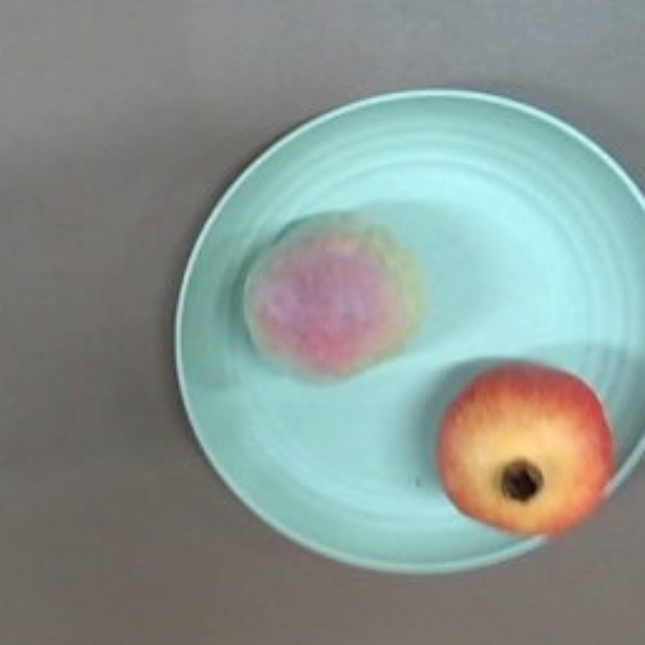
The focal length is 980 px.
Q: Would the fuzzy pink fruit at (x=331, y=298) be narrow enough for fingers opened to 3 cm? Yes or no?
A: no
Q: If the fuzzy pink fruit at (x=331, y=298) had to go to where the round red-orange fruit at (x=525, y=449) is, what would the move be in the camera's left/right, up/down and forward/back directions? Measure in centimeters.
A: 8 right; 6 down; 0 forward
Q: Toward the pale green plate at (x=507, y=238): must the fuzzy pink fruit at (x=331, y=298) shift left or right in the frame?
A: right
Q: Down or up in the picture: which way must the round red-orange fruit at (x=525, y=449) go to end up at the pale green plate at (x=507, y=238)?
A: up
Q: Is the round red-orange fruit at (x=525, y=449) narrow enough for fingers limited to a 4 cm opening? Yes or no?
A: no
